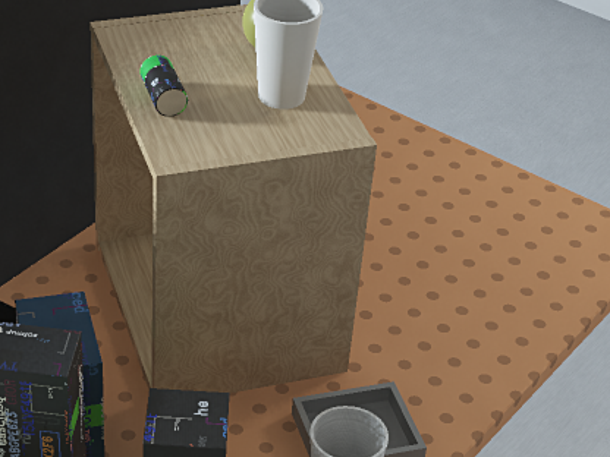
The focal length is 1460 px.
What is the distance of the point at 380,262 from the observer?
5.733 ft

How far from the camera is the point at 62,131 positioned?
74.01 inches

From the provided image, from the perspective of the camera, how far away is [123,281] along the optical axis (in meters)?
1.667

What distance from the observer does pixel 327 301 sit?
4.979ft

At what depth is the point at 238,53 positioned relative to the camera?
1.522 meters

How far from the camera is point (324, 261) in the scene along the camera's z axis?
1.481 metres

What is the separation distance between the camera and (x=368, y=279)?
67.81 inches

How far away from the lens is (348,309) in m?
1.536

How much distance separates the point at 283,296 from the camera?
1493 millimetres
